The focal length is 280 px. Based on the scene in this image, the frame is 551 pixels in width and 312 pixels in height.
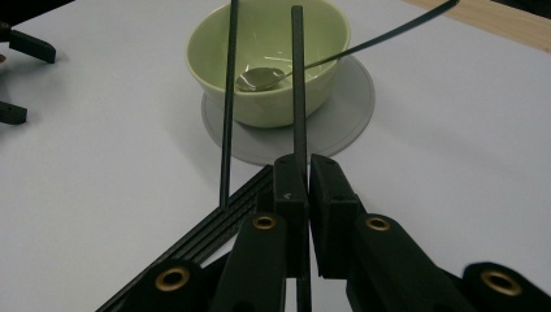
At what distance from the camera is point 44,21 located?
15.67 inches

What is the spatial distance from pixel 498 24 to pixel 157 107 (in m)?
0.396

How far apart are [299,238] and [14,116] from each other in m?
0.328

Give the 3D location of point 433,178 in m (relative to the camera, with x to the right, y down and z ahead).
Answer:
(0.117, 0.016, 0.207)

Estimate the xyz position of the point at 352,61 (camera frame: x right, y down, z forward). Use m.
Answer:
(0.078, -0.094, 0.279)

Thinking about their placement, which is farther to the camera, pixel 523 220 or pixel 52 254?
pixel 52 254

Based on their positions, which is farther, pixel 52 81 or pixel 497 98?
pixel 52 81

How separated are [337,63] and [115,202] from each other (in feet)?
0.654

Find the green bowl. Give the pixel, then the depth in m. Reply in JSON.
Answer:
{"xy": [270, 50], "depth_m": 0.266}

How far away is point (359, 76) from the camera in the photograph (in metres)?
0.266

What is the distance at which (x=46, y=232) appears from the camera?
0.217 meters

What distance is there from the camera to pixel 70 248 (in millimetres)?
207

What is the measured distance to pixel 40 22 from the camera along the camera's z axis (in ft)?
1.303

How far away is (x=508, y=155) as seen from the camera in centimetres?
21.1

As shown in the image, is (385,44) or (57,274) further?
(385,44)

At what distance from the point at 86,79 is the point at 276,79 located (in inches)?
8.78

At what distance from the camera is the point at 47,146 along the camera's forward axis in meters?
0.266

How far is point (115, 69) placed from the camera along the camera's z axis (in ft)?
1.047
